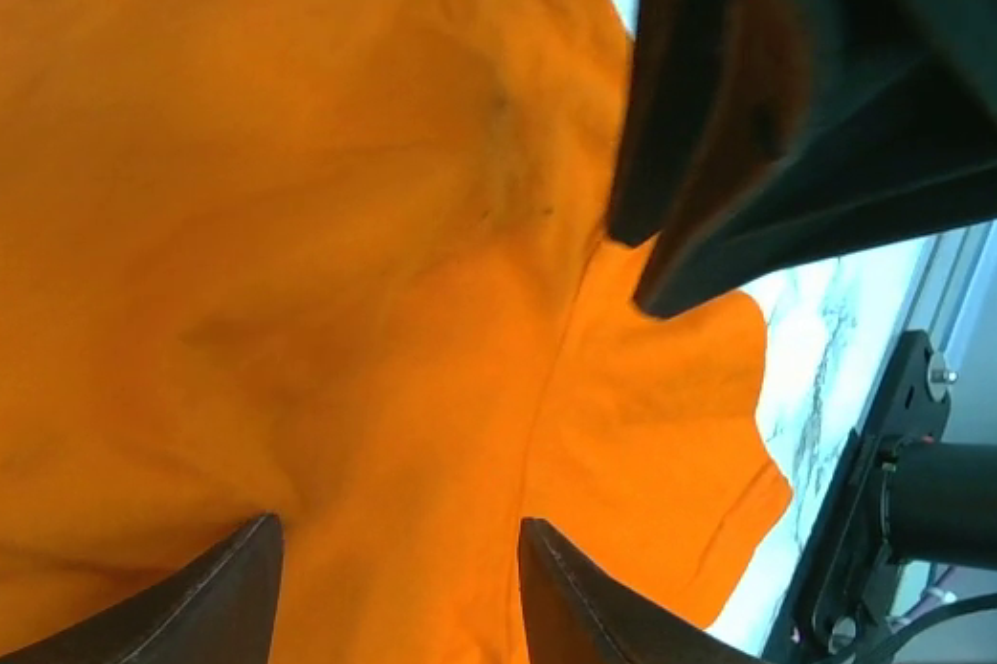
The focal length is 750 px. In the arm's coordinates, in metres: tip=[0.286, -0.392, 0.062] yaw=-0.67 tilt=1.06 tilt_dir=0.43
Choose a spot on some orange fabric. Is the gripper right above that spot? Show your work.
Orange fabric: pixel (186, 255)
Spot straight below the gripper: (302, 521)
Error right in the picture ≈ -0.030 m
Error up in the picture ≈ 0.059 m
Picture right, in the arm's axes = (cos(yaw), sin(yaw)) = (cos(-0.67), sin(-0.67)) = (0.784, -0.621)
Picture up, in the arm's axes = (-sin(yaw), cos(yaw)) = (0.621, 0.784)
Move = error right × picture right + error up × picture up = -0.030 × (0.784, -0.621) + 0.059 × (0.621, 0.784) = (0.013, 0.065) m
New position = tip + move = (0.286, -0.392) + (0.013, 0.065) = (0.299, -0.327) m
Length of the move = √(0.013² + 0.065²) = 0.066 m
Lined up (within 0.02 m)? 0.066 ≥ 0.02, so no
